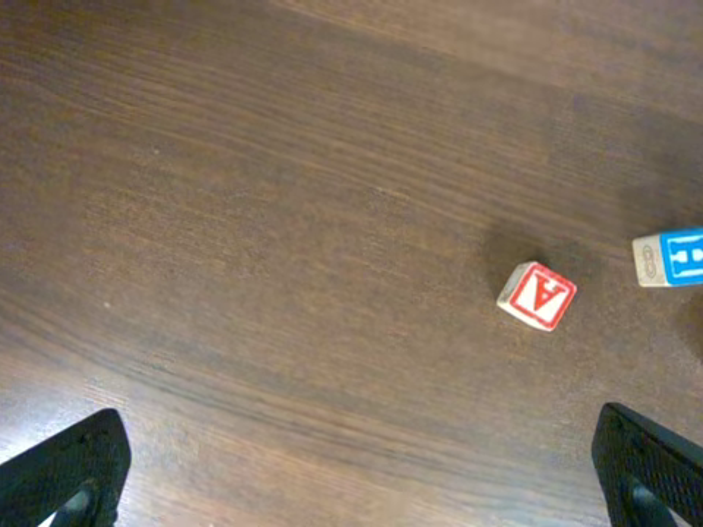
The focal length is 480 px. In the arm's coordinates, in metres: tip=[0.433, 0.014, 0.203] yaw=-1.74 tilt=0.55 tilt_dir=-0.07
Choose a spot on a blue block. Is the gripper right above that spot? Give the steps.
Blue block: at (680, 256)
Where the gripper would land: (380, 347)
Gap right in the picture ≈ 0.170 m
Gap up in the picture ≈ 0.055 m
Picture right, in the arm's axes = (cos(yaw), sin(yaw)) = (cos(-1.74), sin(-1.74)) = (-0.168, -0.986)
Picture up, in the arm's axes = (-sin(yaw), cos(yaw)) = (0.986, -0.168)
Move = gap right × picture right + gap up × picture up = 0.170 × (-0.168, -0.986) + 0.055 × (0.986, -0.168) = (0.026, -0.177) m
Target = tip + move = (0.433, 0.014) + (0.026, -0.177) = (0.459, -0.163) m
Length of the move = √(0.026² + (-0.177)²) = 0.179 m
Lined up (within 0.02 m)? 0.179 ≥ 0.02, so no
